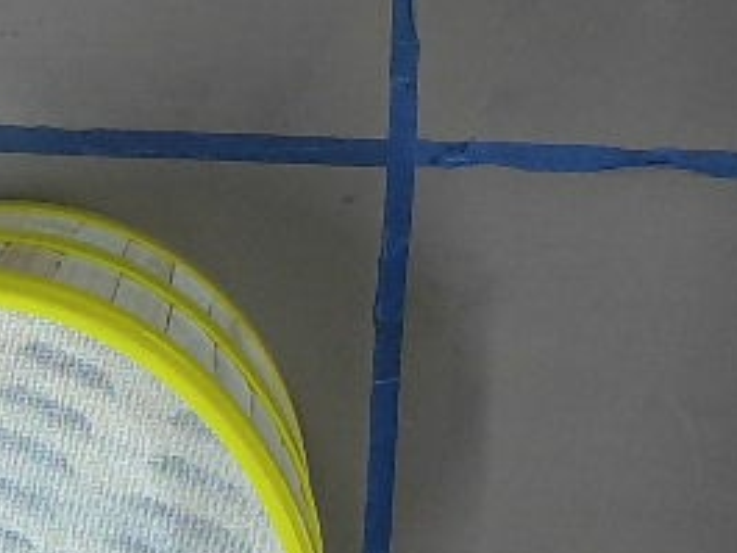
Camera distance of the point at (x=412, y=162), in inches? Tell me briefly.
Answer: Roughly 18.2 in.
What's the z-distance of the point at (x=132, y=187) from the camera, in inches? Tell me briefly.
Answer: The camera is 17.9 in from the point at (x=132, y=187).
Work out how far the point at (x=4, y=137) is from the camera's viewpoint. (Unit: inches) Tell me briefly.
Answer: Roughly 17.6 in.
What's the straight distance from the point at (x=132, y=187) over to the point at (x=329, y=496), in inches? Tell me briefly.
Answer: Estimated: 5.3 in.
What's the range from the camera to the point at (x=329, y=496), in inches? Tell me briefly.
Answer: Close to 19.2 in.
